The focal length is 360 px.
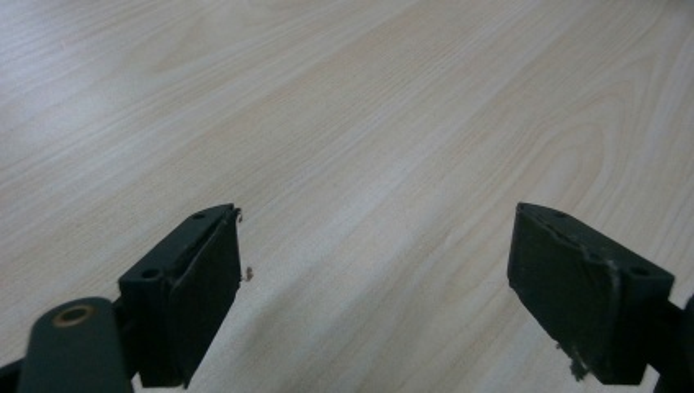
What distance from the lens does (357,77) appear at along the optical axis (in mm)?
185

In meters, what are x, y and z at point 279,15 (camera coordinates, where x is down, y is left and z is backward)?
(-0.107, 0.039, -0.210)

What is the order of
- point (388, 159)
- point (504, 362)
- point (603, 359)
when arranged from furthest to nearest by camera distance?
point (388, 159), point (504, 362), point (603, 359)

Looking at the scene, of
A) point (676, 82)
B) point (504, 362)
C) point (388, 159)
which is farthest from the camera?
point (676, 82)

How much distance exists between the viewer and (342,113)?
0.170 m

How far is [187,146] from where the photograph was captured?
0.153m

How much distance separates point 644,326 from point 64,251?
0.164 meters

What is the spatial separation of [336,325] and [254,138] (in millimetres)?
88

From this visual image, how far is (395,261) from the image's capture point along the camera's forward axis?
0.130 meters

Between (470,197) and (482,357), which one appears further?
(470,197)

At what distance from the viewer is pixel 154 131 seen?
0.156m

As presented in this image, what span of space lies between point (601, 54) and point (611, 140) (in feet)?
0.233

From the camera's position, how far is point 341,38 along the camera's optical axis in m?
0.202

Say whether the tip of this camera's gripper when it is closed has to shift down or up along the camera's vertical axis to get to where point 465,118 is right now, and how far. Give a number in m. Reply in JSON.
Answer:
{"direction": "up", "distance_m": 0.044}

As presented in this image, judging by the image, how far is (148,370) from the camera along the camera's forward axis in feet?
0.213

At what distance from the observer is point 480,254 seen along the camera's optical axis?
0.134 metres

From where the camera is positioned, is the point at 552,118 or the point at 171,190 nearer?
the point at 171,190

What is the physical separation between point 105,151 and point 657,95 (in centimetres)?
27.8

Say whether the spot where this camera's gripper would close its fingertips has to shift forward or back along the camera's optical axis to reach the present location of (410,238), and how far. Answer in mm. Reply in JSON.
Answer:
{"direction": "forward", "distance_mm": 23}

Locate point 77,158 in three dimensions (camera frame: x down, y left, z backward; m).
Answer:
(-0.016, 0.111, -0.146)

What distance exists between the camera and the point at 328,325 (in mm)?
116

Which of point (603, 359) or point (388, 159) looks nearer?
point (603, 359)

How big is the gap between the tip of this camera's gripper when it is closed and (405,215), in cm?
3.2

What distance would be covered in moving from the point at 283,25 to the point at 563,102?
0.160 metres

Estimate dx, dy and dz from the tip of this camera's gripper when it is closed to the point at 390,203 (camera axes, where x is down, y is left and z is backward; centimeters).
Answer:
(-0.3, -0.8, -3.1)

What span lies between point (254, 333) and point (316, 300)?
0.022 metres

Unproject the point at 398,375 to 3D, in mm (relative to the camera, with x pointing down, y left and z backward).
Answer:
(56, -17, -109)
